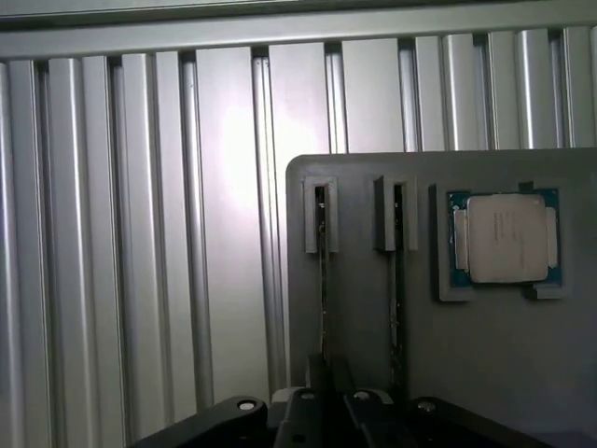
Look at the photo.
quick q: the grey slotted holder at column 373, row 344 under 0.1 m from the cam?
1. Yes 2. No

2

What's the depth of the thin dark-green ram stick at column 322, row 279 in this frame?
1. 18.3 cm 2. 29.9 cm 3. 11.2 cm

1

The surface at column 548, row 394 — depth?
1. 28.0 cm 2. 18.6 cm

2

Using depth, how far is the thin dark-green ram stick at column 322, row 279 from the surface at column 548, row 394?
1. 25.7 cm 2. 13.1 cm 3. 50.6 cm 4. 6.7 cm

2

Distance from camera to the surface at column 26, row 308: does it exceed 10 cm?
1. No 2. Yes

2

